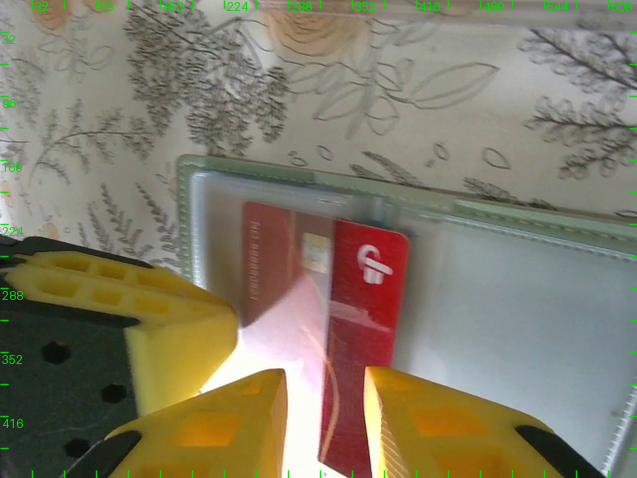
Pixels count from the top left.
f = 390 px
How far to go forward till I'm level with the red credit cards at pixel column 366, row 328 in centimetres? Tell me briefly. Looks like 1.8 cm.
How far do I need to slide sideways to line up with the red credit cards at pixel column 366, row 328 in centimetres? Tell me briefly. Roughly 1.2 cm to the right.
